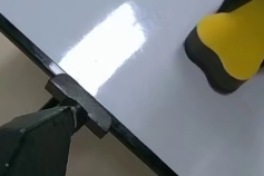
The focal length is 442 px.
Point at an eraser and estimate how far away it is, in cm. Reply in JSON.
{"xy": [244, 33], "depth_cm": 22.6}
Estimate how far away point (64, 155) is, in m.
0.098
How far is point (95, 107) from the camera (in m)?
0.183
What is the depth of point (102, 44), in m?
0.202
